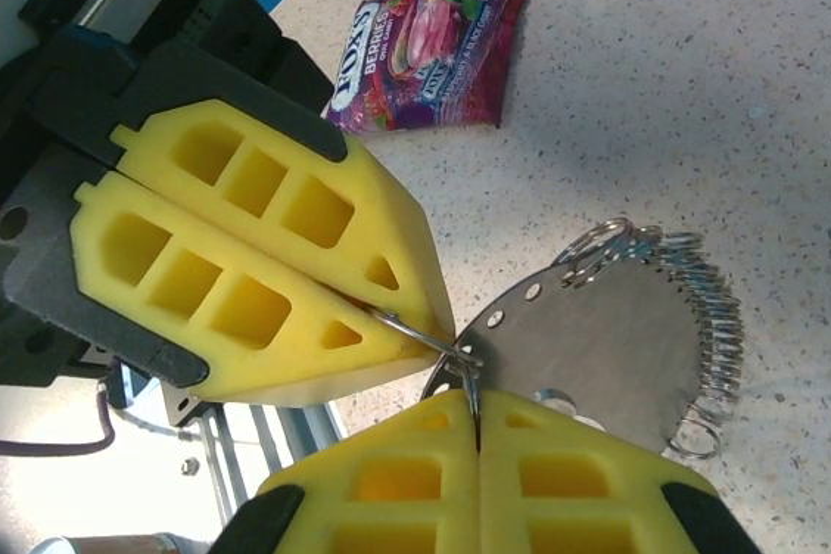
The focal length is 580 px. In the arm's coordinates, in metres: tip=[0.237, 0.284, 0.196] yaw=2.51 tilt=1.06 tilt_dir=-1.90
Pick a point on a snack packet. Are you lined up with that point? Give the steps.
Snack packet: pixel (426, 58)
Spot straight below the gripper: (691, 491)
Gap right in the image ≈ -0.118 m
Gap up in the image ≈ 0.264 m
Image right, in the arm's axes = (cos(yaw), sin(yaw)) = (cos(2.51), sin(2.51)) = (-0.807, 0.590)
Image up, in the arm's axes = (-sin(yaw), cos(yaw)) = (-0.590, -0.807)
Move = gap right * image right + gap up * image up = -0.118 * (-0.807, 0.590) + 0.264 * (-0.590, -0.807) = (-0.061, -0.283) m
New position = tip + move = (0.237, 0.284) + (-0.061, -0.283) = (0.176, 0.001) m
Length of the move = sqrt((-0.061)^2 + (-0.283)^2) = 0.289 m
Lined up (within 0.02 m)? 0.289 >= 0.02, so no
